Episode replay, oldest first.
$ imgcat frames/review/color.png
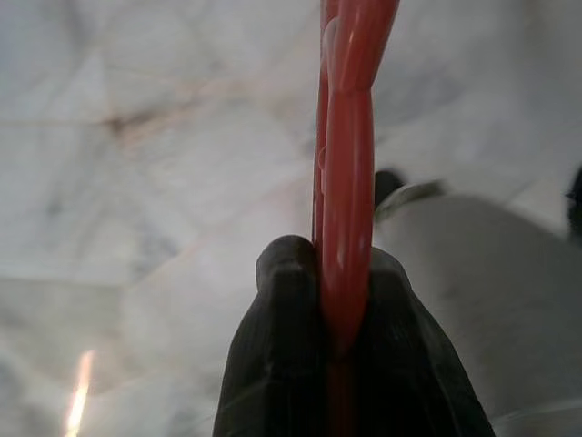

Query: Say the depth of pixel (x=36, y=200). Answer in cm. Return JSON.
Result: {"estimate_cm": 80.1}
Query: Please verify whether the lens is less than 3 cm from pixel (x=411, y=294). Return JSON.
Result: {"estimate": false}
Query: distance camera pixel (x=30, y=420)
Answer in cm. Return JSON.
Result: {"estimate_cm": 89.6}
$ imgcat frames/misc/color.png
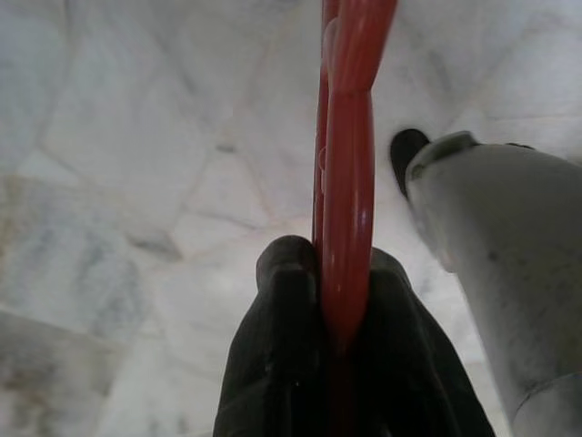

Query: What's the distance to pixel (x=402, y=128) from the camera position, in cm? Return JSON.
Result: {"estimate_cm": 58.5}
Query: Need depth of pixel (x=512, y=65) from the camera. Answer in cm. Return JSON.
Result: {"estimate_cm": 54.8}
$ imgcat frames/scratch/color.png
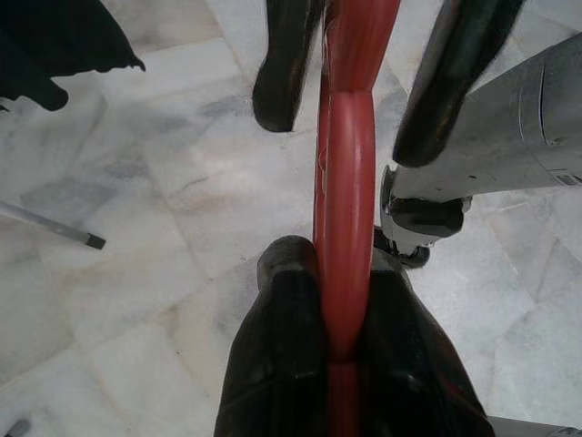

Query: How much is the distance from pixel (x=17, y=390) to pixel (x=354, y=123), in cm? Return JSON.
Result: {"estimate_cm": 95.7}
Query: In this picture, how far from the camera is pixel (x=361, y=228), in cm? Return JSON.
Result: {"estimate_cm": 6.4}
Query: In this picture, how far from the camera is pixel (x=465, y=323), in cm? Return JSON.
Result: {"estimate_cm": 78.7}
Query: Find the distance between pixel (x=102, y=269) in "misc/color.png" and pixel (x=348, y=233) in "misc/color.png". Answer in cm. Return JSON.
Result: {"estimate_cm": 81.6}
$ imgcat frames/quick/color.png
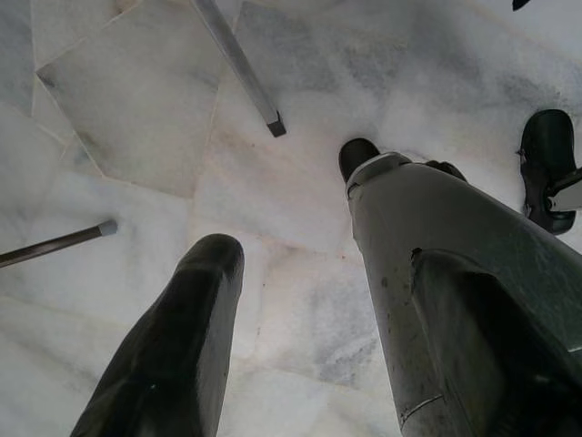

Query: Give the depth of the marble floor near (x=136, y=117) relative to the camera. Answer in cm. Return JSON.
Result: {"estimate_cm": 62.9}
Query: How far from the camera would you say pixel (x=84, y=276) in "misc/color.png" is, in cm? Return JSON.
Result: {"estimate_cm": 77.7}
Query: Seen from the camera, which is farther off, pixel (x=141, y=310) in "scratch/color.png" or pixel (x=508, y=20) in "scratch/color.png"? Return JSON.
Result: {"estimate": "pixel (x=141, y=310) in \"scratch/color.png\""}
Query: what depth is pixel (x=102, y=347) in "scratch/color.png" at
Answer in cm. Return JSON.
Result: {"estimate_cm": 75.3}
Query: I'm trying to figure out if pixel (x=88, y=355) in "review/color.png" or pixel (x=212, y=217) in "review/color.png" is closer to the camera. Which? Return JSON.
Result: {"estimate": "pixel (x=212, y=217) in \"review/color.png\""}
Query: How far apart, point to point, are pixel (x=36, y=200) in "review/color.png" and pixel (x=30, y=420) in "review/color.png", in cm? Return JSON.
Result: {"estimate_cm": 54.7}
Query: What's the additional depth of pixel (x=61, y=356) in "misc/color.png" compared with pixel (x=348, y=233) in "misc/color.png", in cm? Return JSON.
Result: {"estimate_cm": 78.0}
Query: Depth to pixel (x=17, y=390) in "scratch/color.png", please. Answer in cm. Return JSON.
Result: {"estimate_cm": 73.9}
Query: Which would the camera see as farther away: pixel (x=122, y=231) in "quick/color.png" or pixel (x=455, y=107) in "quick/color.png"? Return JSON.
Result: {"estimate": "pixel (x=122, y=231) in \"quick/color.png\""}
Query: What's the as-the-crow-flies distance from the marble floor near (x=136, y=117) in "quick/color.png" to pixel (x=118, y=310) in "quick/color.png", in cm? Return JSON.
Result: {"estimate_cm": 37.1}
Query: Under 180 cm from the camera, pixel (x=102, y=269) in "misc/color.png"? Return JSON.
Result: {"estimate": true}
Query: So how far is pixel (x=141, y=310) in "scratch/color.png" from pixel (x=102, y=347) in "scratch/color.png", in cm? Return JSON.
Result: {"estimate_cm": 10.6}
